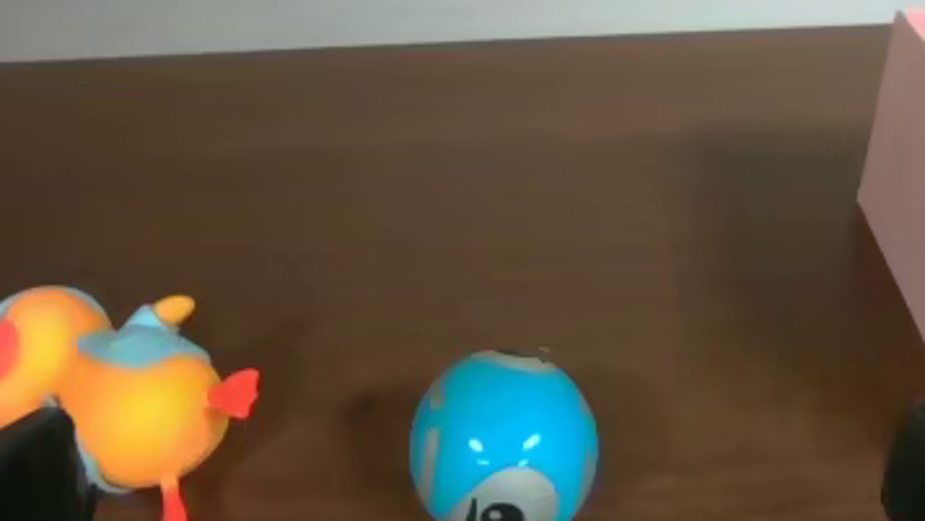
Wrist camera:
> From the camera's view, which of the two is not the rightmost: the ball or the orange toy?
the orange toy
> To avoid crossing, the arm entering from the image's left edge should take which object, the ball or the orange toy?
the orange toy
